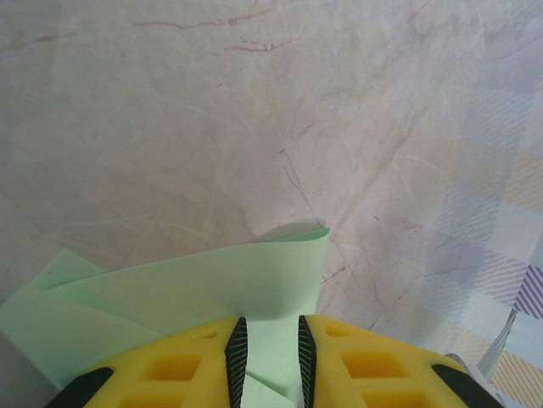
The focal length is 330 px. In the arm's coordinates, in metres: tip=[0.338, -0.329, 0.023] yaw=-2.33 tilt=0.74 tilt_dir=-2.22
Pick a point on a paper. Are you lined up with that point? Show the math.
Paper: at (80, 314)
Where the gripper would land if lowered straight down: (256, 321)
Gap right in the picture ≈ -0.042 m
Gap up in the picture ≈ 0.026 m
Picture right, in the arm's axes = (cos(yaw), sin(yaw)) = (cos(-2.33), sin(-2.33)) = (-0.688, -0.725)
Picture up, in the arm's axes = (-sin(yaw), cos(yaw)) = (0.725, -0.688)
Move = gap right × picture right + gap up × picture up = -0.042 × (-0.688, -0.725) + 0.026 × (0.725, -0.688) = (0.048, 0.013) m
Target = tip + move = (0.338, -0.329) + (0.048, 0.013) = (0.386, -0.316) m
Distance to move = √(0.048² + 0.013²) = 0.050 m
Lined up (within 0.02 m)? 0.050 ≥ 0.02, so no
